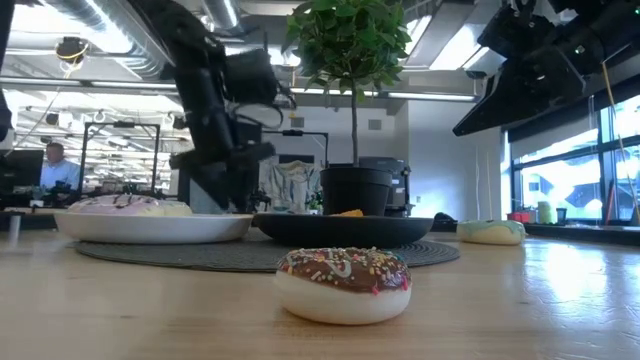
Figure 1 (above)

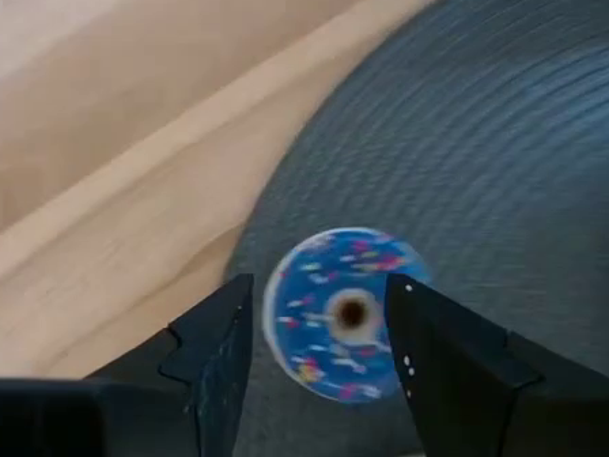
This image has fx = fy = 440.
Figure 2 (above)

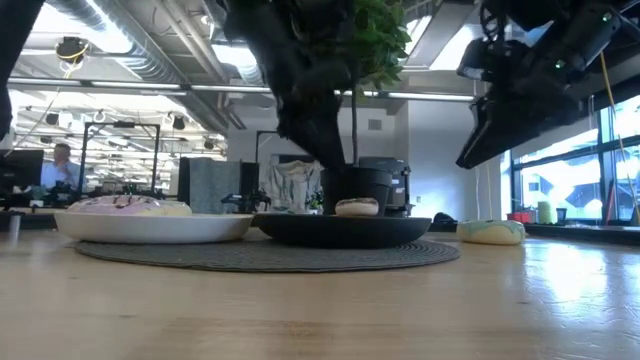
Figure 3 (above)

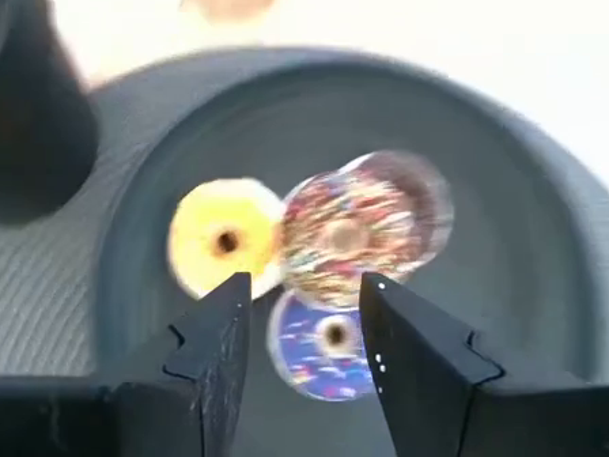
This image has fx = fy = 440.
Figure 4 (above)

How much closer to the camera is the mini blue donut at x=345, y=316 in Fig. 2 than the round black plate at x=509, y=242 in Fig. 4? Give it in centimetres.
6.9
